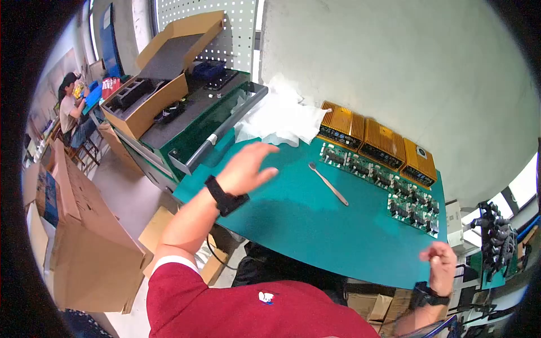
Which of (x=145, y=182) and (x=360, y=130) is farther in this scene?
(x=145, y=182)

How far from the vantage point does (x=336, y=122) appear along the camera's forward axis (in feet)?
1.897

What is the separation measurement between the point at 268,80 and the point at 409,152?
0.667 metres

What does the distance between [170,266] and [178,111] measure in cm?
44.5

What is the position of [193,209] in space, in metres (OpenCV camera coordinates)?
(-0.169, 0.060, 0.278)

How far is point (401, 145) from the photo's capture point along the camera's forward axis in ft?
1.899

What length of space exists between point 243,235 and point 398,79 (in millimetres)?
740

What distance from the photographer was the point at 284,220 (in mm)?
442

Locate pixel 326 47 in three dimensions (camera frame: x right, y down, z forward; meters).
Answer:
(0.141, -0.463, 0.487)

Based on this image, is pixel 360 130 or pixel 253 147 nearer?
pixel 253 147

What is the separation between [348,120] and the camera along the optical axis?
1.972ft

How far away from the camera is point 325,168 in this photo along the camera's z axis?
0.540 metres

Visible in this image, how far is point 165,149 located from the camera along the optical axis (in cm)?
38.6

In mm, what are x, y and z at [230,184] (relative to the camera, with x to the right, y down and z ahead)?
(-98, 14, 290)

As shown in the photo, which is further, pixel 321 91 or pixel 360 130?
pixel 321 91

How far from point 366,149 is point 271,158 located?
336 mm

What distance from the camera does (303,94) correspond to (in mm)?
689

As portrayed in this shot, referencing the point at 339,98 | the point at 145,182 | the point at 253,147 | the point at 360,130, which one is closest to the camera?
the point at 253,147

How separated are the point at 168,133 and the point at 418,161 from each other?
880 mm

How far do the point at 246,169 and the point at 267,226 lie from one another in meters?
0.190

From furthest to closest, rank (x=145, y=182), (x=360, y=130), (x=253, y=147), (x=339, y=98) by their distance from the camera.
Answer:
1. (x=145, y=182)
2. (x=339, y=98)
3. (x=360, y=130)
4. (x=253, y=147)

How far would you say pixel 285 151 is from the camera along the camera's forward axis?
1.821 feet

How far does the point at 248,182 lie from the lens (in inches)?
11.93
